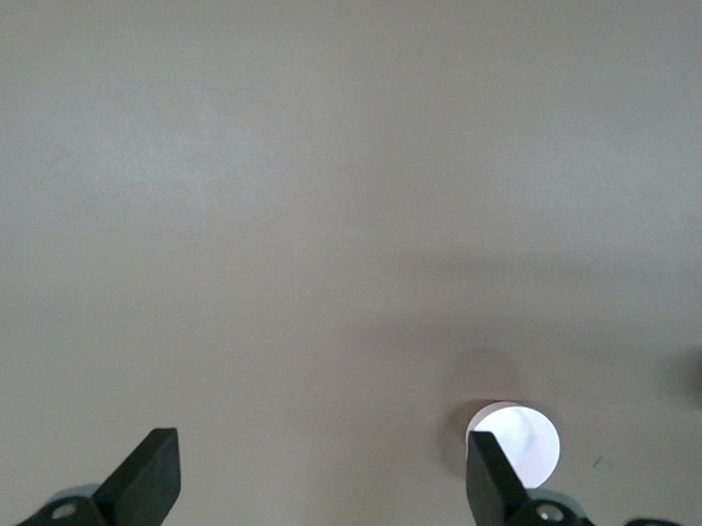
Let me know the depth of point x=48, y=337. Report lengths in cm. 60.5 cm
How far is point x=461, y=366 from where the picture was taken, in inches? 24.8 in
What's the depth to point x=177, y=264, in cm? 60.1 cm
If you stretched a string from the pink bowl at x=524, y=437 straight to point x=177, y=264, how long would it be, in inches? 19.5 in
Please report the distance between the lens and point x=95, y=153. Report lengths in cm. 58.3 cm
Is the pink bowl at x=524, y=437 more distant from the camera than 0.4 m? yes
